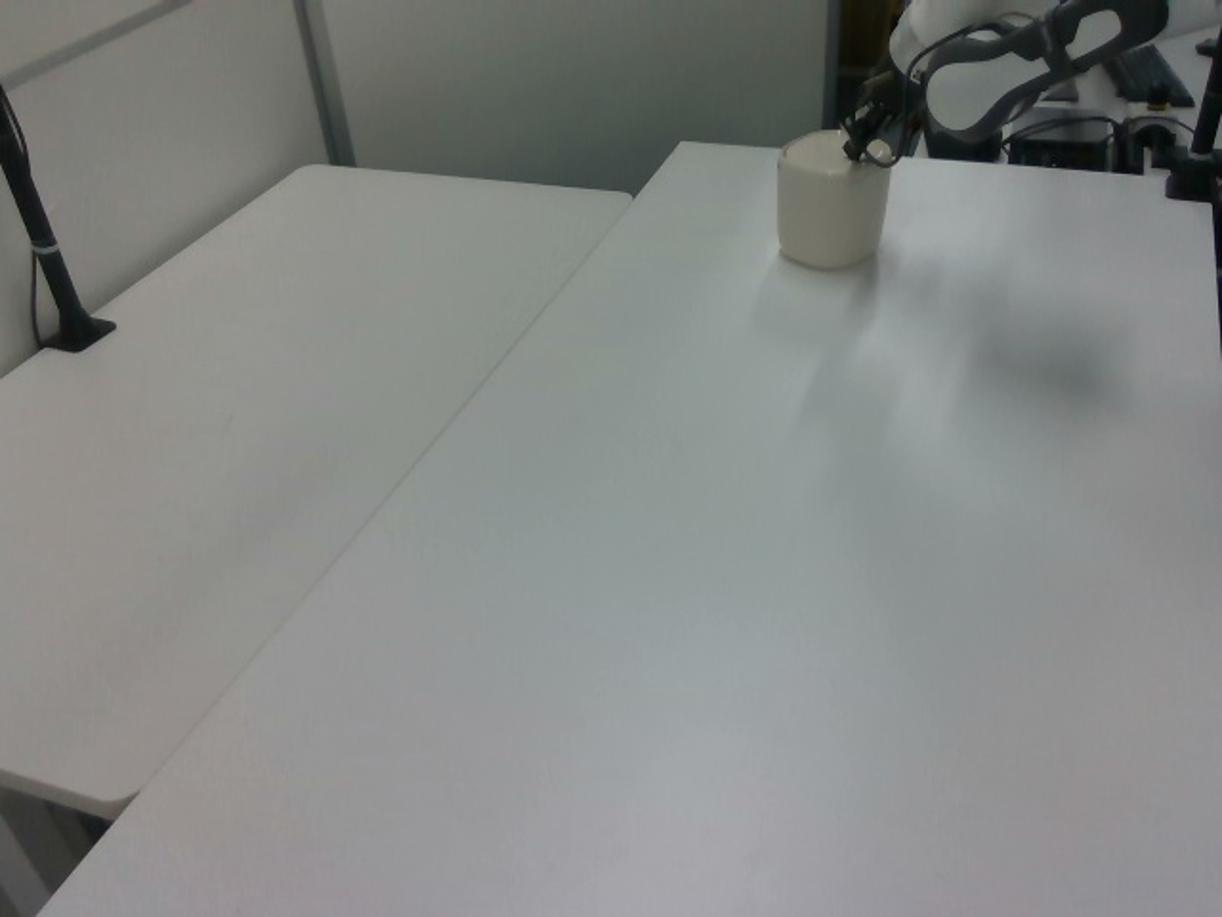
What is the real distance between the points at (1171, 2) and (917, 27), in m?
0.302
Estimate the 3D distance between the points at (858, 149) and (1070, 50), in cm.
41.4
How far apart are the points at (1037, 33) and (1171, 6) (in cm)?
11.5
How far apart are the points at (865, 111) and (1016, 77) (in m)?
0.282
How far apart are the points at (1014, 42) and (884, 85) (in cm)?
25.0
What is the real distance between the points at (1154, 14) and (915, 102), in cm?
35.2
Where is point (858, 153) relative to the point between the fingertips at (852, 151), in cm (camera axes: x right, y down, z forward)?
0.4, 0.7, -1.6
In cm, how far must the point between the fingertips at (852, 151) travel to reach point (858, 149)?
2.2
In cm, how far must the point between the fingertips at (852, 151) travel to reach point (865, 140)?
5.1
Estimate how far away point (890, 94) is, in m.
1.331
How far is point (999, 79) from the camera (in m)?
1.116
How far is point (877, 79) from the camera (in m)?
1.341
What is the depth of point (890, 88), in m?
1.327
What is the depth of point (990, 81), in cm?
112.3
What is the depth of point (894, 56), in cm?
129.3
